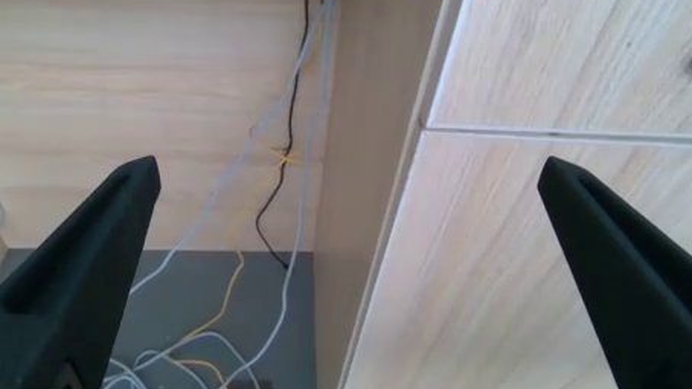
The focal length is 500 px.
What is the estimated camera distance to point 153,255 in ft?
3.860

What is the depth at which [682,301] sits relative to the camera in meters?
0.097

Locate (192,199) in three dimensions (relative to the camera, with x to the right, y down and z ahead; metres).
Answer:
(-0.323, 0.014, 1.072)

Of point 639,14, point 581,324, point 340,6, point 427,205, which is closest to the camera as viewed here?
point 639,14

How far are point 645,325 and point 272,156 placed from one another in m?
0.927

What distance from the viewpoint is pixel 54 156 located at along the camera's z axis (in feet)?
3.186

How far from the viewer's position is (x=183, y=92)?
0.881 m

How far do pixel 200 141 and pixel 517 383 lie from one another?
664mm

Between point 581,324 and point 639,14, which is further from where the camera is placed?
point 581,324

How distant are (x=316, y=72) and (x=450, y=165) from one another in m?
0.529

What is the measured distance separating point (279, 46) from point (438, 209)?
52.2 centimetres

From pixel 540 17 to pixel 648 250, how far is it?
0.218 metres

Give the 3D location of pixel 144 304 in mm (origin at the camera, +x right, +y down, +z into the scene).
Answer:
(-436, 240, 1091)

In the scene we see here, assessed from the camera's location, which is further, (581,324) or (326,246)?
(326,246)

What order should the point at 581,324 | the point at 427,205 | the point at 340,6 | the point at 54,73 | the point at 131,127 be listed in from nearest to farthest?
the point at 427,205
the point at 581,324
the point at 340,6
the point at 54,73
the point at 131,127

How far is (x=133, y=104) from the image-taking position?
2.928 feet

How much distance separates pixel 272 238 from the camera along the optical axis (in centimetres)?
116.4

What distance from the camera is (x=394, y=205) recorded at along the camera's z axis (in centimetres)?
40.4

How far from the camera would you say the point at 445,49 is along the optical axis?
0.983 ft

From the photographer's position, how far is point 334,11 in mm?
761

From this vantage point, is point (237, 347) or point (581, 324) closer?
point (581, 324)

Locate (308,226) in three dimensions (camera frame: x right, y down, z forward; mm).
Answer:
(-83, 76, 1136)

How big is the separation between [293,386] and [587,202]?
3.255 ft
